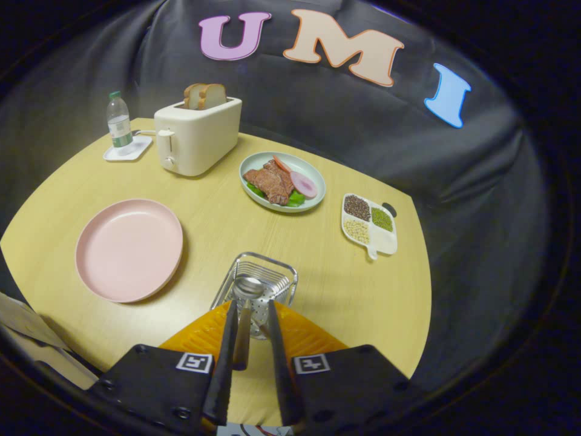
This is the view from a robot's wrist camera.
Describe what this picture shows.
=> A gripper reaches toward a metal basket holding a spoon on a table set with a toaster, a pink plate, a plate of meat, a bottle and a divided dish, with large colourful letters on a dark cloth behind.
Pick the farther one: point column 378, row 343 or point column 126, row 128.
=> I'd go with point column 126, row 128.
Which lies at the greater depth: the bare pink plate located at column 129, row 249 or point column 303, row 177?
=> It would be point column 303, row 177.
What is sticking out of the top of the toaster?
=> Slices of bread are sticking out of the top of the toaster.
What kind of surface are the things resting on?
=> A light yellow wooden table.
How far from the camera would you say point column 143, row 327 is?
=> 18.4 centimeters.
